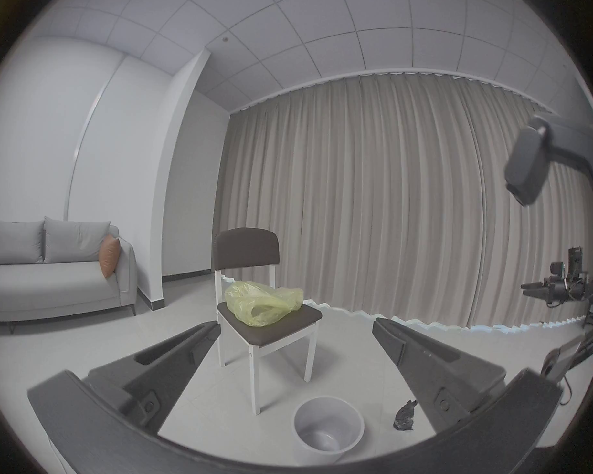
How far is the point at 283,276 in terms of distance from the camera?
2008 millimetres

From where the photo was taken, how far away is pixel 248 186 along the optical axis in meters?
2.307

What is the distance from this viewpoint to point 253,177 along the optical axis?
2.238m

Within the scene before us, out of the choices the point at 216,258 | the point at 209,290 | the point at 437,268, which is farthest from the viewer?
the point at 209,290

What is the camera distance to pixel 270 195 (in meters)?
2.146

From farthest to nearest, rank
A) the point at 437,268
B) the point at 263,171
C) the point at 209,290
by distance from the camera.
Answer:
the point at 263,171 → the point at 209,290 → the point at 437,268

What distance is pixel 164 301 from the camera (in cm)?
125.4

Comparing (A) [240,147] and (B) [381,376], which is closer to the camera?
(B) [381,376]

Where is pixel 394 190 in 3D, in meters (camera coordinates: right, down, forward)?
(0.963, -0.456, 1.479)

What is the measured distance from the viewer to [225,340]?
101.3 cm

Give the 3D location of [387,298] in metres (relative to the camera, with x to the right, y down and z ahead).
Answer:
(0.899, 0.595, 1.467)

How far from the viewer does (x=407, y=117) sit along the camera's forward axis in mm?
1382

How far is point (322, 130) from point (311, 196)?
0.846 metres

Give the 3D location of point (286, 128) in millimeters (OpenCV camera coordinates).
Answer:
(-123, -1465, 2029)

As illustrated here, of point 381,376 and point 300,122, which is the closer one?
point 381,376

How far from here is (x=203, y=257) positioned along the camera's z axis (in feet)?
8.086

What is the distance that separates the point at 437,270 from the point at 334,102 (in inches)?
87.28

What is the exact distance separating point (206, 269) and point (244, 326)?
7.824ft

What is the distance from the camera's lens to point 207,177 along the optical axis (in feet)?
7.928

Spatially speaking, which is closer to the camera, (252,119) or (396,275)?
(396,275)

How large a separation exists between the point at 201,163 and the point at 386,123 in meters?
2.585

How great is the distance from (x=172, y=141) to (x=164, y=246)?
1367 millimetres

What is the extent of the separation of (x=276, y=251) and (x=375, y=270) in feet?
3.604
